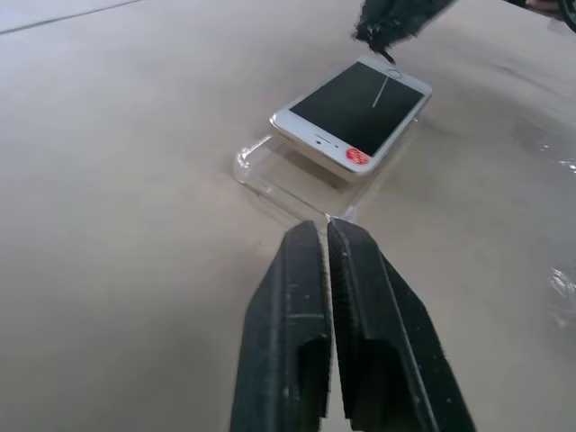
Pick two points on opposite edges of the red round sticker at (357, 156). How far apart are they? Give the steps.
Real size ≈ 1.1 cm
Endpoints: (347, 150), (367, 163)
Apparent size = √((367 - 347)² + (163 - 150)²) = 24 px
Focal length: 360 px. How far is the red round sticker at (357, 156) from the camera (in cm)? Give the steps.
Distance from the camera = focal length · real size / apparent size = 360 · 1.1 / 24 = 16.5 cm
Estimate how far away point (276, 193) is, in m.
0.143
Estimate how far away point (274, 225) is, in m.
0.132
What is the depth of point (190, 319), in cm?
9.4
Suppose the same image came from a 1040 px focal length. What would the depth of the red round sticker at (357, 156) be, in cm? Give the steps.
Distance from the camera = focal length · real size / apparent size = 1040 · 1.1 / 24 = 47.7 cm
